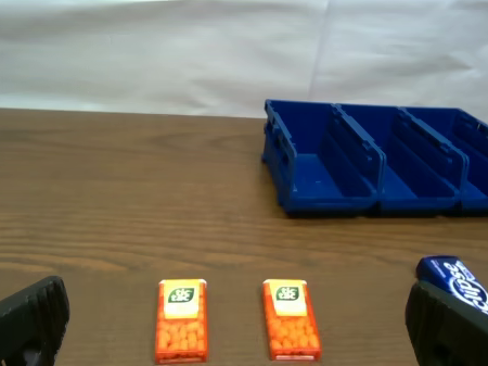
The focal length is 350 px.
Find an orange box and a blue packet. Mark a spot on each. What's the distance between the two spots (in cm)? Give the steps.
Orange box: pixel (292, 326), depth ≈ 25.8 cm
Blue packet: pixel (440, 269), depth ≈ 30.8 cm
Difference in the image plane ≈ 14.3 cm
Depth difference = 30.8 − 25.8 = 5.0 cm
Total distance = √(difference in the image plane² + depth difference²) = √(14.3² + 5.0²) = 15.1 cm
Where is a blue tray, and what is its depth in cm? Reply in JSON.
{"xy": [357, 158], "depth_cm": 40.2}
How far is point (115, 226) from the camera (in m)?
0.353
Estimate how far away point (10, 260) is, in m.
0.307
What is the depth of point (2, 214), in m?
0.356
